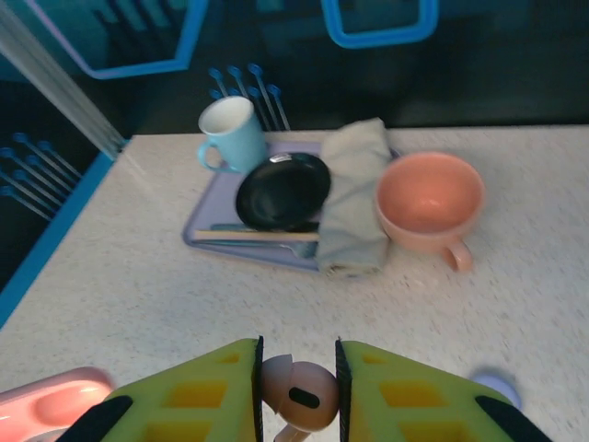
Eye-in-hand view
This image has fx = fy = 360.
Is pixel (431, 225) at a shallower depth than pixel (442, 117)? Write 1 for yes and 0 for no.
Answer: 1
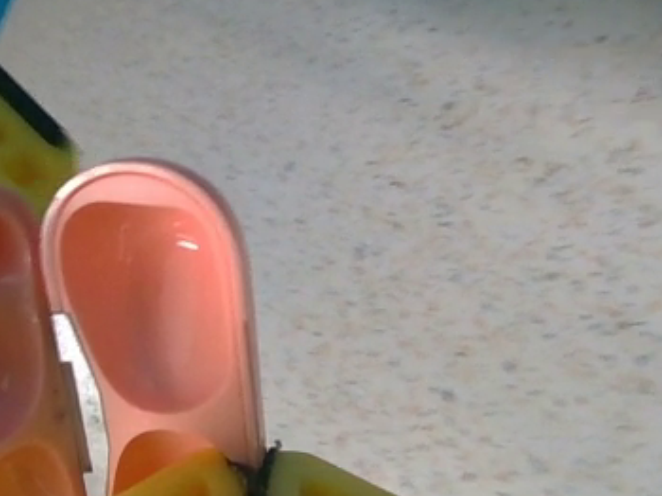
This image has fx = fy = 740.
Is pixel (0, 10) at a shallower depth than pixel (152, 402)? Write 1 for yes and 0 for no.
Answer: 0
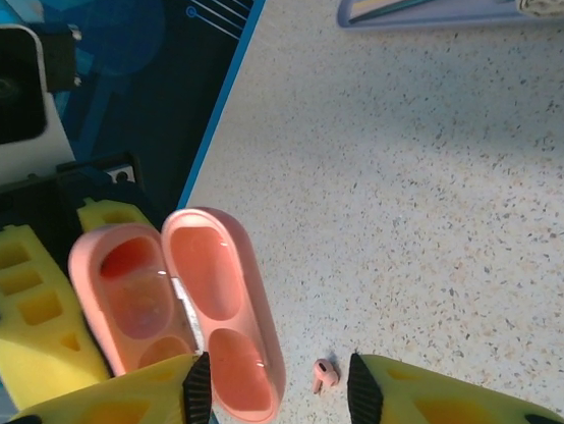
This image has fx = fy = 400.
Is pixel (495, 118) at a shallower depth than pixel (536, 377)? Write 1 for yes and 0 for no.
Answer: 0
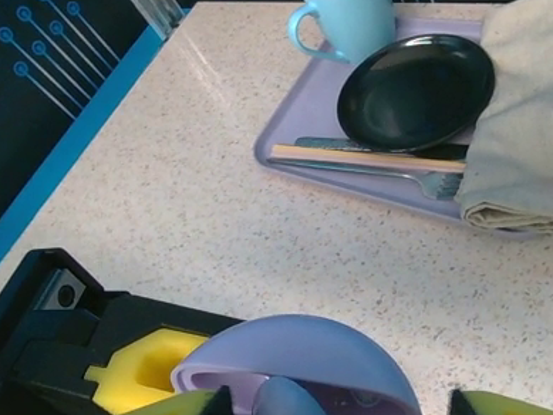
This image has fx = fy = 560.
Is pixel (162, 361) at a shallower depth than pixel (349, 120)? Write 1 for yes and 0 for no.
Answer: 1
